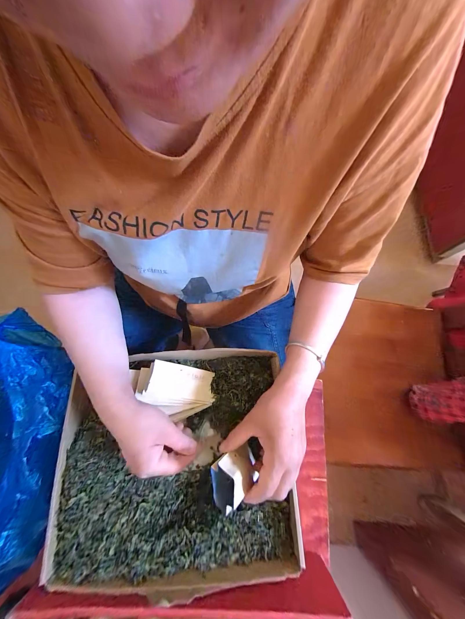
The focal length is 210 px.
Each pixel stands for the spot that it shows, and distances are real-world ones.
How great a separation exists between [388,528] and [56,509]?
108.7 centimetres

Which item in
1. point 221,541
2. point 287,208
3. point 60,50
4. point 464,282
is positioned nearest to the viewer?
point 60,50

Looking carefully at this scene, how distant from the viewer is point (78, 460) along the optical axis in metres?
0.30

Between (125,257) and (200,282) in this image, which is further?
(200,282)

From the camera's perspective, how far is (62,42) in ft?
0.42

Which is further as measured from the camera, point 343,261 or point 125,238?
point 343,261

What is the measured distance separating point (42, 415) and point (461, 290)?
950mm

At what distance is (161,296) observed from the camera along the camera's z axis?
0.39m

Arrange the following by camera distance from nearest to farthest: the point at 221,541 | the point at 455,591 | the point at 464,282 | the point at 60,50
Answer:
the point at 60,50 < the point at 221,541 < the point at 464,282 < the point at 455,591

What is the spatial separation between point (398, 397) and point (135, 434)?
941mm

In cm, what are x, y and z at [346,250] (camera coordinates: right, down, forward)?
(15.1, -7.9, 28.0)

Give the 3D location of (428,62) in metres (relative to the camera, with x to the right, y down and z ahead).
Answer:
(0.132, -0.166, 0.142)

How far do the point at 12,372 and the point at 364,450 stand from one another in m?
1.09

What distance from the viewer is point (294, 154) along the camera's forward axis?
180mm

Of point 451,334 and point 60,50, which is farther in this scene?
point 451,334

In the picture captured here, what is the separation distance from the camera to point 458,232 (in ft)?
3.33

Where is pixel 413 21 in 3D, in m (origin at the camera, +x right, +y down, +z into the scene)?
(0.111, -0.177, 0.130)

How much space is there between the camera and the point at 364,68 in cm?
14.4

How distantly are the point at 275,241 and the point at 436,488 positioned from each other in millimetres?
1202

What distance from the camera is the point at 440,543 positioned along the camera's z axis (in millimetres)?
707

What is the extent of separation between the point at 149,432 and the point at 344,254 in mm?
347

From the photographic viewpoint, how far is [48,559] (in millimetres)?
268

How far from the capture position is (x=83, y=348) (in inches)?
11.54
